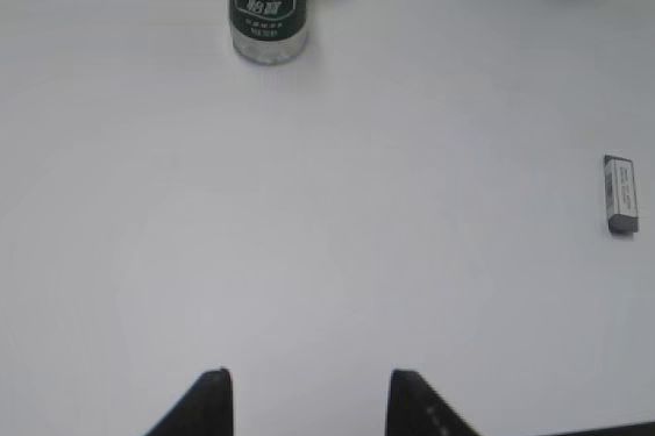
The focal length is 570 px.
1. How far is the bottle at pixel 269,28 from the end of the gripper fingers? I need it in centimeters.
about 34.3 cm
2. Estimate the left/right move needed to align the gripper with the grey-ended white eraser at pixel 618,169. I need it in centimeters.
21.4 cm to the right
